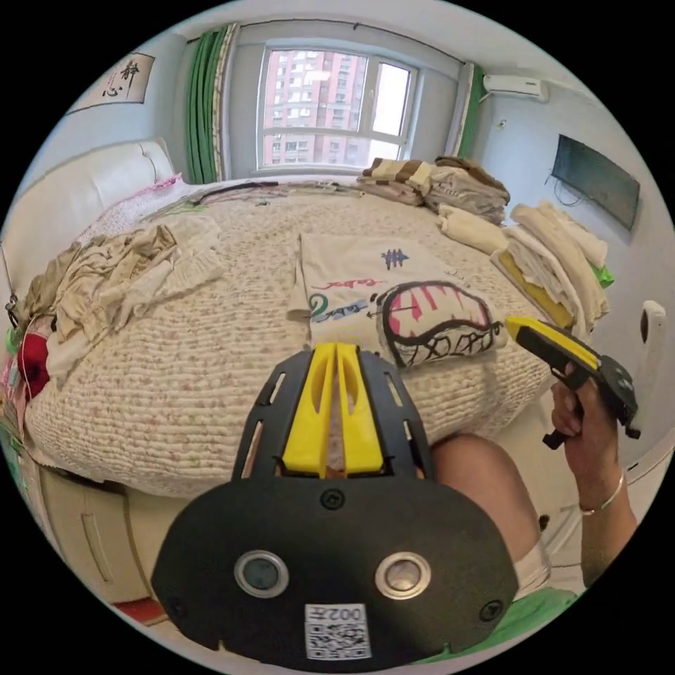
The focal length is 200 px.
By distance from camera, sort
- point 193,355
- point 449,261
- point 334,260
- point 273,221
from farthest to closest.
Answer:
point 273,221 → point 449,261 → point 334,260 → point 193,355

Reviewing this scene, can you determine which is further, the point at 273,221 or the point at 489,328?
the point at 273,221

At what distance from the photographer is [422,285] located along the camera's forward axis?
0.214 m

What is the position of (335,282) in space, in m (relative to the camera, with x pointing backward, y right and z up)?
(-0.245, -0.006, 0.079)

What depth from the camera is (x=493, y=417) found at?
9.86 inches

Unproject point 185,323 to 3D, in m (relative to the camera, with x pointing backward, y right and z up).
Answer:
(-0.220, -0.208, 0.029)

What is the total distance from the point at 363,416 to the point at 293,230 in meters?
0.499

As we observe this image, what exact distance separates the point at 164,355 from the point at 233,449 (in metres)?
0.144

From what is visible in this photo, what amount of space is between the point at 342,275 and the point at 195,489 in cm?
32.4

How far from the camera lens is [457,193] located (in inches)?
23.31

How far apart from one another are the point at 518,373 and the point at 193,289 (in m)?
0.521

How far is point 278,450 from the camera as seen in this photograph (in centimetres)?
6.3

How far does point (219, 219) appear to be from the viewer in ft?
1.692

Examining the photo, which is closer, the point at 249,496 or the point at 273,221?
the point at 249,496

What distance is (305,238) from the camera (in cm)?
32.0

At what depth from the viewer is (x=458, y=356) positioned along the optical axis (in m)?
0.223

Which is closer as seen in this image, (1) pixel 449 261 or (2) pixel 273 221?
(1) pixel 449 261

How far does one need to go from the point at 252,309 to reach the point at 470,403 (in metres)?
0.300

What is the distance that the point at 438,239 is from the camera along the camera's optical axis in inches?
19.40

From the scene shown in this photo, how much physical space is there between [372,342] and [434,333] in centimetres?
6.7

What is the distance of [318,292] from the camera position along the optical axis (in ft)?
0.752

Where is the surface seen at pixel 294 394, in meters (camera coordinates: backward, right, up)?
(-0.085, -0.020, -0.022)

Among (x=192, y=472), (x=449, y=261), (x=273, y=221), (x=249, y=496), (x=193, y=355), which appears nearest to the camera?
(x=249, y=496)
